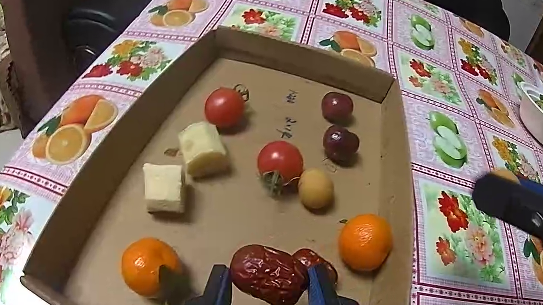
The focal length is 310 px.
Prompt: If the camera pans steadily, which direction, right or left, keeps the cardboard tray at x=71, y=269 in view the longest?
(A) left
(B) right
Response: (A) left

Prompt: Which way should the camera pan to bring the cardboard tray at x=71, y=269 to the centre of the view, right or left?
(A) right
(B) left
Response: (B) left

